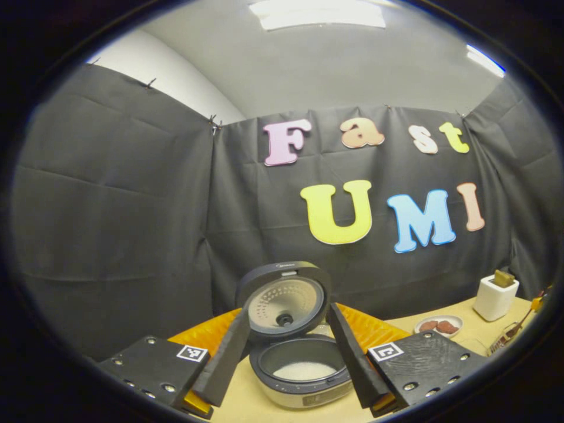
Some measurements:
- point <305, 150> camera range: 1045 millimetres
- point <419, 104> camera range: 1695 millimetres
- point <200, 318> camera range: 765 millimetres
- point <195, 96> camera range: 1677 millimetres
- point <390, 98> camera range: 1846 millimetres
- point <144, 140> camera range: 702 millimetres
